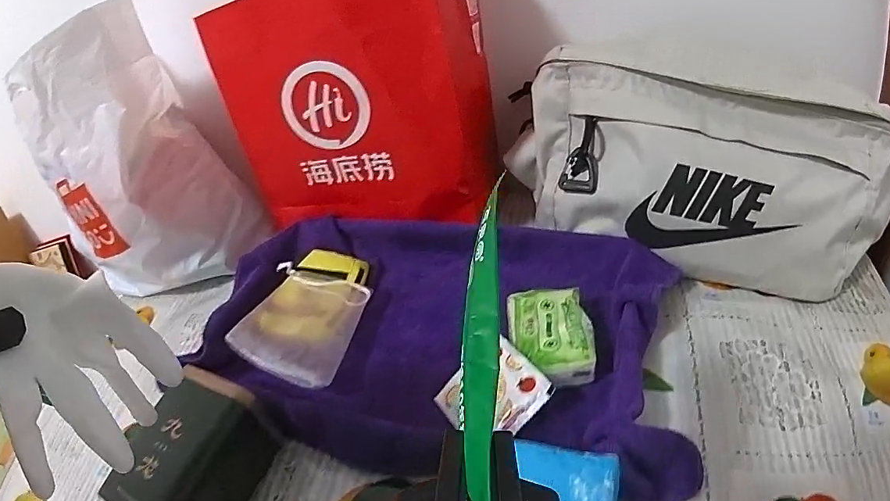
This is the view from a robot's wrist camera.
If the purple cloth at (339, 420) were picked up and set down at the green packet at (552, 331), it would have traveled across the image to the right.
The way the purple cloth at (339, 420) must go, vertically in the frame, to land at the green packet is up.
